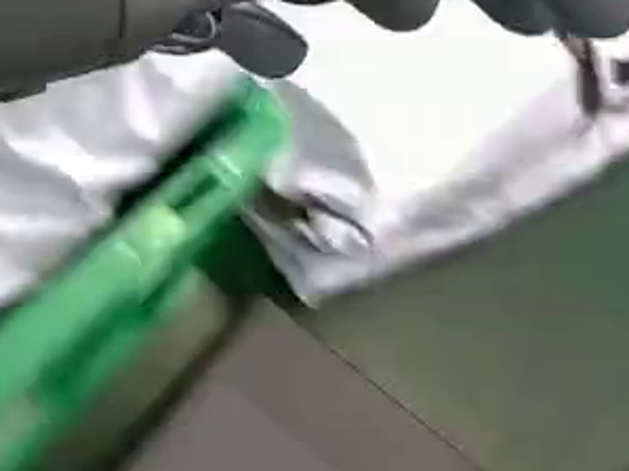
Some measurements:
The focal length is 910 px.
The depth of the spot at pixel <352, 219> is 39 centimeters.
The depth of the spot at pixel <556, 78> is 47 centimeters.
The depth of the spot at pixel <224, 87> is 31 centimeters.
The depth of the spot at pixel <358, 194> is 40 centimeters.
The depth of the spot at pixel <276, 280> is 43 centimeters.
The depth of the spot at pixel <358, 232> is 40 centimeters.
